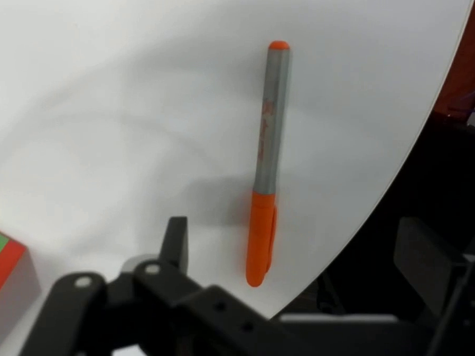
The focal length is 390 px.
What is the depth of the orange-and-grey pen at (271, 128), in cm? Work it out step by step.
Physical span ≈ 13.8 cm
Edges: (257, 285), (279, 41)
Span in the image = sqrt((279 - 257)^2 + (285 - 41)^2) = 245 px
Distance from the camera = focal length * physical span / span in the image = 390 * 13.8 / 245 = 22.0 cm
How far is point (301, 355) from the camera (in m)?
0.074
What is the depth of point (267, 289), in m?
0.249
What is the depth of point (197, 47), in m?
0.180
